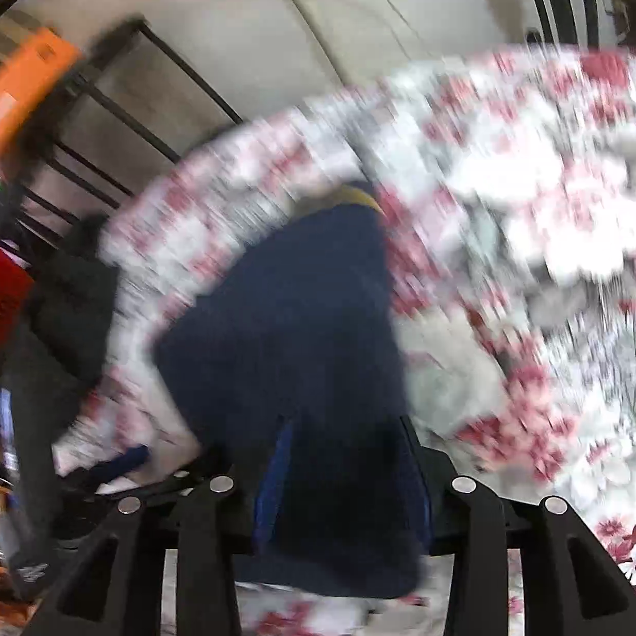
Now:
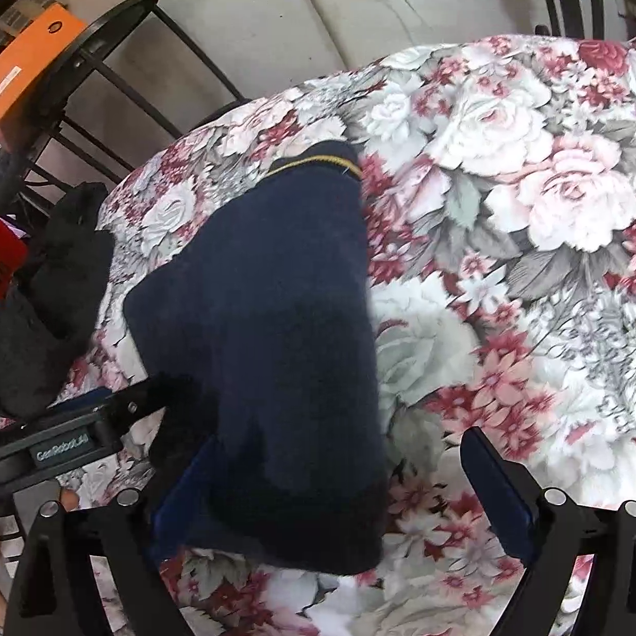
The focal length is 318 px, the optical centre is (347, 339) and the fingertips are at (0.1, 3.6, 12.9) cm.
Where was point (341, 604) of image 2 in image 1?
[387, 624]
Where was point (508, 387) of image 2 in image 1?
[532, 414]
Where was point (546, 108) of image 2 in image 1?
[554, 131]
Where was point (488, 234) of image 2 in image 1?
[507, 265]
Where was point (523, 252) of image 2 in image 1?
[540, 282]
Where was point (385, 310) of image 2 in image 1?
[414, 345]
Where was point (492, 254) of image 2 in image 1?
[512, 285]
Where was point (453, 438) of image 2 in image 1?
[484, 464]
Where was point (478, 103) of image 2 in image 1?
[489, 129]
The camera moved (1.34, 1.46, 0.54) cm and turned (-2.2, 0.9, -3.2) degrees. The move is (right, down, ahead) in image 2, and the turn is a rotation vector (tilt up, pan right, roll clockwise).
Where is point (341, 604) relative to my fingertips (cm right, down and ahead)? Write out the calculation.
Match in image 1: (387, 624)
Lens distortion: too large to triangulate
Depth ≈ 11.9 cm
Right of the camera ≈ -0.3 cm
Down from the camera ≈ 13.5 cm
From the fingertips = (right, down, depth) − fingertips = (-0.3, 13.5, 11.9) − (0.1, 3.6, 12.9) = (-0.4, 9.9, -1.0) cm
If I closed now, would that point be between the fingertips? no
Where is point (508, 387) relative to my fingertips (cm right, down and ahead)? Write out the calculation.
Match in image 1: (532, 414)
Lens distortion: too large to triangulate
Depth ≈ 13.1 cm
Right of the camera ≈ 7.4 cm
Down from the camera ≈ 2.2 cm
From the fingertips = (right, down, depth) − fingertips = (7.4, 2.2, 13.1) − (0.1, 3.6, 12.9) = (7.3, -1.4, 0.2) cm
If I closed now, would that point be between the fingertips? no
